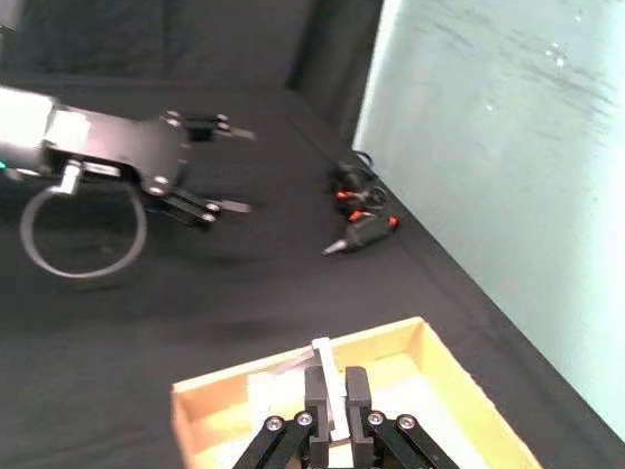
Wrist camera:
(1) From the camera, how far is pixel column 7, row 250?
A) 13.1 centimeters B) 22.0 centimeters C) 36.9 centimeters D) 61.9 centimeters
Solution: C) 36.9 centimeters
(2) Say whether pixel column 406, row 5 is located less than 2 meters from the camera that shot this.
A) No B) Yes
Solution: B) Yes
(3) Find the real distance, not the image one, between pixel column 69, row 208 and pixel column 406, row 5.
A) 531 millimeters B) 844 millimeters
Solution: B) 844 millimeters
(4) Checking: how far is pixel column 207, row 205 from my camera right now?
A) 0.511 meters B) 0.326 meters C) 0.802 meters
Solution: B) 0.326 meters
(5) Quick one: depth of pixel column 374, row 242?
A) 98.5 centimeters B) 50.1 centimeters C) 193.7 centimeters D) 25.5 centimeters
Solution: B) 50.1 centimeters
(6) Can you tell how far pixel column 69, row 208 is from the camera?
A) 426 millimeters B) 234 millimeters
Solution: A) 426 millimeters
